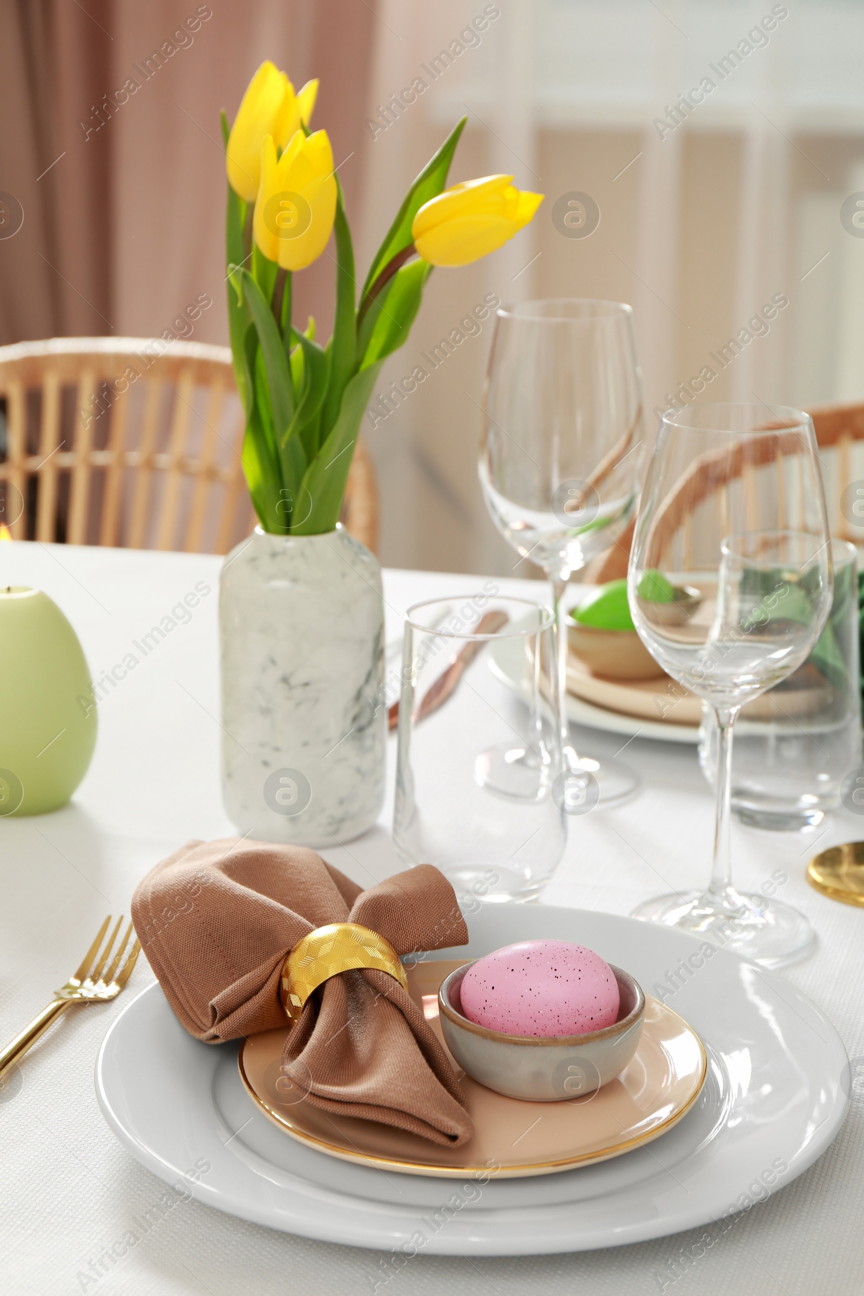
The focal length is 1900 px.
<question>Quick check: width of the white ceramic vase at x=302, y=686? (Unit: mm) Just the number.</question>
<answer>77</answer>
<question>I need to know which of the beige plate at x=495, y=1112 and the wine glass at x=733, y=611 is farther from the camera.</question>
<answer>wine glass</answer>
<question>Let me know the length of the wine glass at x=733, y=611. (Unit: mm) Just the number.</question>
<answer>226</answer>
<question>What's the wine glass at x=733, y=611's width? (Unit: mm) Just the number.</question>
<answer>80</answer>
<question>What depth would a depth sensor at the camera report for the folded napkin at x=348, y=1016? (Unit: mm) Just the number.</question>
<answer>683</answer>
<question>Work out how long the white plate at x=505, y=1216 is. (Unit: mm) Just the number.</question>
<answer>248</answer>
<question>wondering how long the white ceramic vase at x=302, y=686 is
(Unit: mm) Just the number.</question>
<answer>149</answer>
